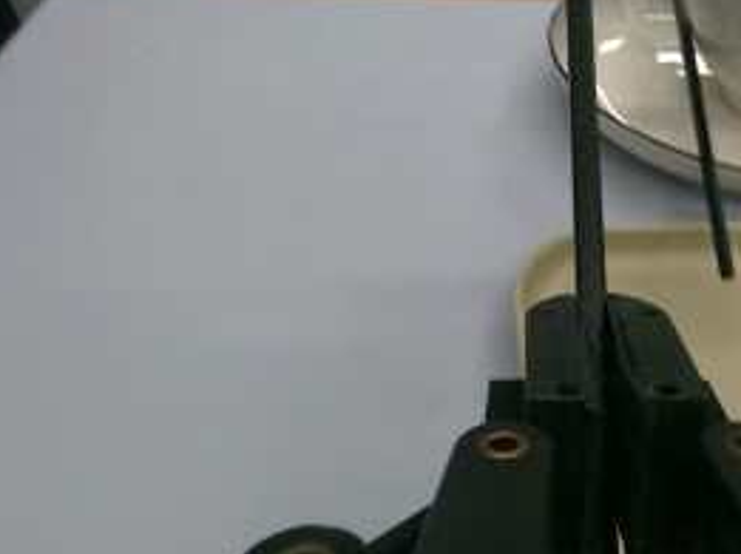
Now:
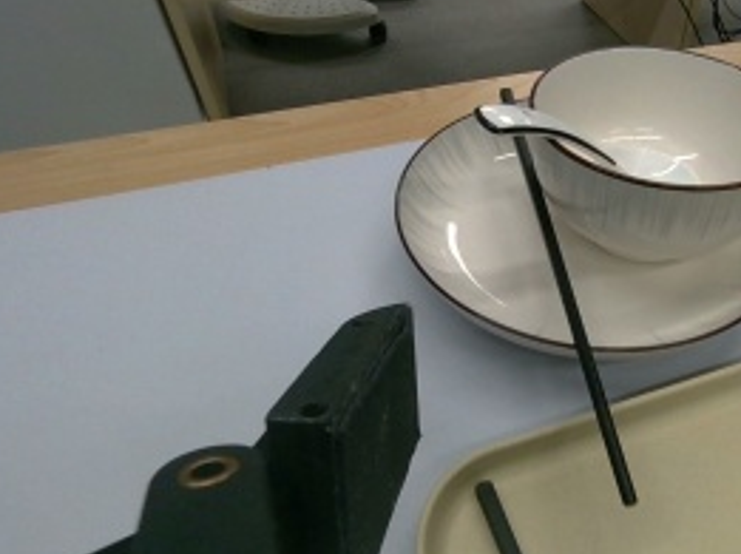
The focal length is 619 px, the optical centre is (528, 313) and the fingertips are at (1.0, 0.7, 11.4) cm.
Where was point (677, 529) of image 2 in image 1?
out of view
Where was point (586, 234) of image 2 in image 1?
[730, 86]
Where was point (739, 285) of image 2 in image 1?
out of view
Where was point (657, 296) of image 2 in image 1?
out of view
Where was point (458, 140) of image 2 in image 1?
out of view
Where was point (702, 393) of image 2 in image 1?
out of view
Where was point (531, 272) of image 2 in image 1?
[668, 115]
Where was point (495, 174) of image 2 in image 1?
[645, 34]
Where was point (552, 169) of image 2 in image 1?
[709, 0]
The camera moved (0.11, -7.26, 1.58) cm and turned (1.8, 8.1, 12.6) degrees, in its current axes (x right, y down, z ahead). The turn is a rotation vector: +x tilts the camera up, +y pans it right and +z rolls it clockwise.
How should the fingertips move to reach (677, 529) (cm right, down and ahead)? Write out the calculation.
In image 1: out of view, so can't triangulate
Estimated depth ≈ 21.0 cm
Right of the camera = (x − centre x) × depth / focal length = (677 − 528) × 21.0 / 619 = 5.1 cm
Down from the camera = (y − centre y) × depth / focal length = (529 − 313) × 21.0 / 619 = 7.3 cm
Offset = (right, down, depth) − fingertips = (5.1, 7.3, 21.0) − (1.0, 0.7, 11.4) = (4.1, 6.6, 9.6) cm
Between the fingers? no
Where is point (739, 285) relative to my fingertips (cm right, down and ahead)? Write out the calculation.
In image 1: out of view, so can't triangulate
Estimated depth ≈ 27.3 cm
Right of the camera = (x − centre x) × depth / focal length = (739 − 528) × 27.3 / 619 = 9.3 cm
Down from the camera = (y − centre y) × depth / focal length = (285 − 313) × 27.3 / 619 = -1.2 cm
Offset = (right, down, depth) − fingertips = (9.3, -1.2, 27.3) − (1.0, 0.7, 11.4) = (8.3, -1.9, 15.9) cm
Between the fingers? no
